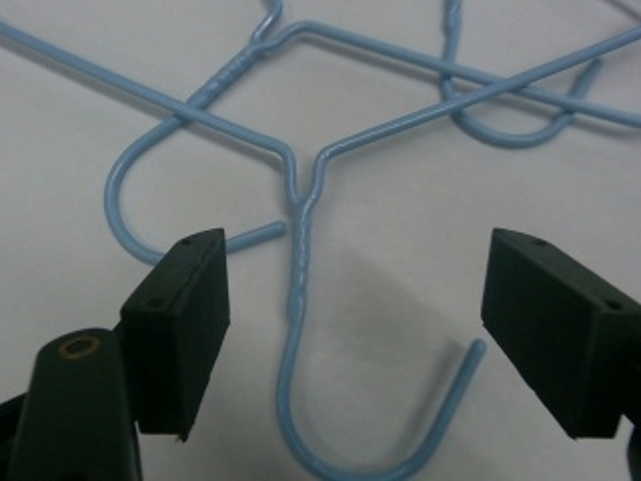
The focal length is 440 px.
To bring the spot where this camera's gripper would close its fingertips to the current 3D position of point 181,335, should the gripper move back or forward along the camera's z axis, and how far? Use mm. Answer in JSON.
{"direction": "back", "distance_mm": 46}

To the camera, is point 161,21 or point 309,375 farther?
point 161,21

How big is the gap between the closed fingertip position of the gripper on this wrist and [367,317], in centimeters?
3.3

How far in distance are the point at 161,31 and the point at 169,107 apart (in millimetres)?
34

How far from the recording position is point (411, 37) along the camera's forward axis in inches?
6.55

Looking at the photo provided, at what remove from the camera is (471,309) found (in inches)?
5.55

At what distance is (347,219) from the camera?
0.147m

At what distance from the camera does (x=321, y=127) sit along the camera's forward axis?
0.509ft

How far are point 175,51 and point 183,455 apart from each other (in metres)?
0.139

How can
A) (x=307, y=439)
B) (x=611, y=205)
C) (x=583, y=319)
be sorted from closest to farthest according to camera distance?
(x=583, y=319) < (x=307, y=439) < (x=611, y=205)

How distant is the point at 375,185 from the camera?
150 millimetres

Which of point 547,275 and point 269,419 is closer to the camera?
point 547,275

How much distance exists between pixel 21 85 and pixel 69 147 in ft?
0.105

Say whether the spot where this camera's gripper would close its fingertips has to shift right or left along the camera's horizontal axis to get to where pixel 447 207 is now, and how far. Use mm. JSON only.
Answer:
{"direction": "right", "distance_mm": 36}

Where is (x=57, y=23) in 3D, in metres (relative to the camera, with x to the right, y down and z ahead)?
(-0.100, -0.082, 0.162)

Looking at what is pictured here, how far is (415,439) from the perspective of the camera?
130 mm

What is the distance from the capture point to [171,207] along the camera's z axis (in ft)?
0.478

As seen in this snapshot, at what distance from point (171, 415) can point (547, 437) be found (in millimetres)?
117

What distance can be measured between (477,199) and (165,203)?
0.350 feet

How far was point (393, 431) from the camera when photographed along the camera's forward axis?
13.1cm

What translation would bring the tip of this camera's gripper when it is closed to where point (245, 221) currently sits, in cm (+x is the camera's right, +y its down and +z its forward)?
(-3.3, -1.3, 3.3)

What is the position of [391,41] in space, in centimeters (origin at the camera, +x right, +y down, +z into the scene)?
(2.7, -7.6, 16.6)

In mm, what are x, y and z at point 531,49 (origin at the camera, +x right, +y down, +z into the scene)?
(81, -73, 167)

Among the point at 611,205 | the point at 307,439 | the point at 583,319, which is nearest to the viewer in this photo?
the point at 583,319

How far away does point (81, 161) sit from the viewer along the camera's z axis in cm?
14.9

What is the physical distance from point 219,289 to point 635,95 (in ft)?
0.559

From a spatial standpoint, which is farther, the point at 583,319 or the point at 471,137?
the point at 471,137
